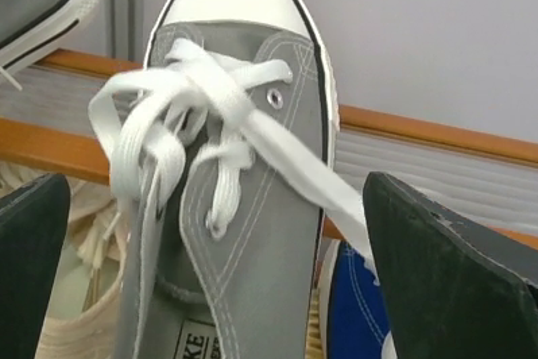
Question: Which direction, right or left, do you sweep the blue sneaker at (353, 321) to get it closer to the gripper, as the camera sees it?
Answer: left

Question: If a hook dragged the blue sneaker at (353, 321) horizontally until it lined up with the picture's centre, would it move right or left?
Answer: left

